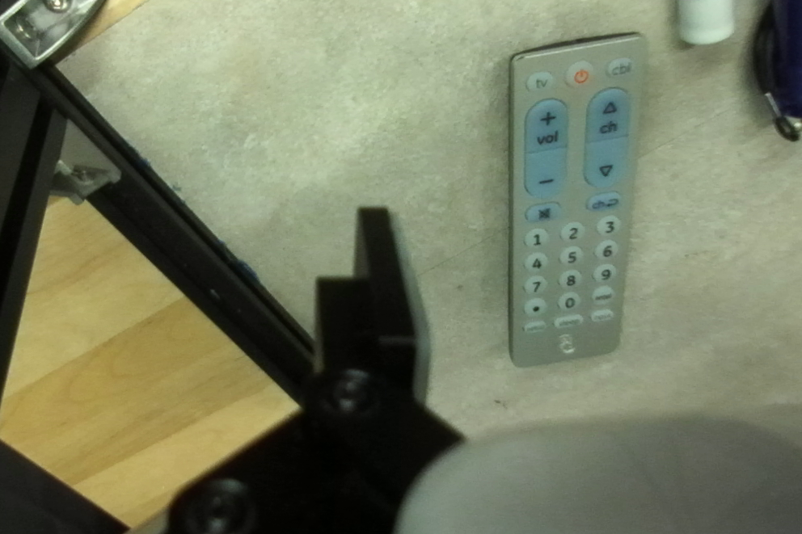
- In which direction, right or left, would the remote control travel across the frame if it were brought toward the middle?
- Left
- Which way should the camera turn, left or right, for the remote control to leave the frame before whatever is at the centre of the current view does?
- Left
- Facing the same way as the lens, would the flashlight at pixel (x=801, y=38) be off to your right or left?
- Right
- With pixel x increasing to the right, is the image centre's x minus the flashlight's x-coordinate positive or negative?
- Negative
